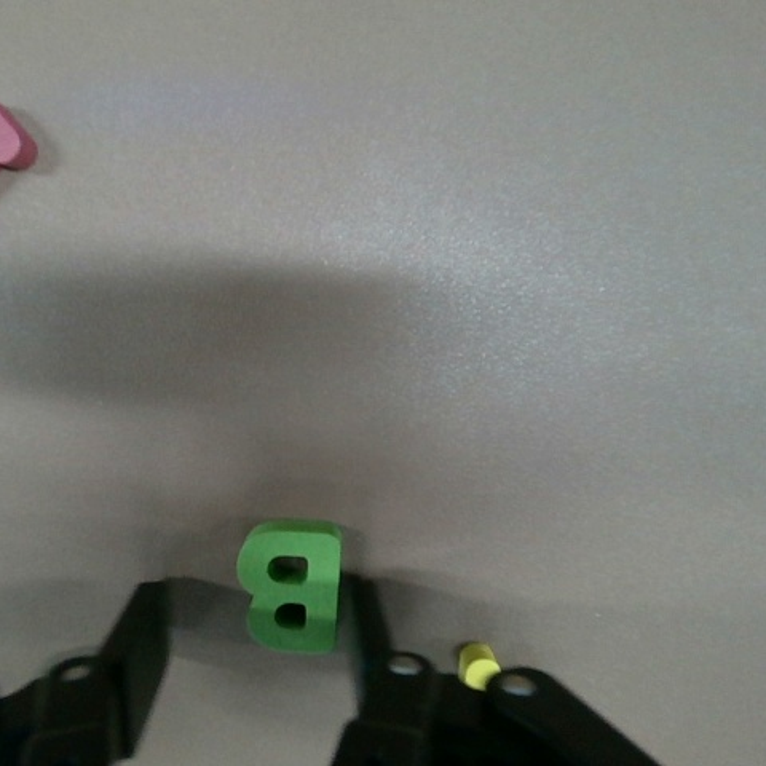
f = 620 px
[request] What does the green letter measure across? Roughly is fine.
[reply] roughly 2 centimeters
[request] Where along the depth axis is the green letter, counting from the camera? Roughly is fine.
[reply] roughly 15 centimeters
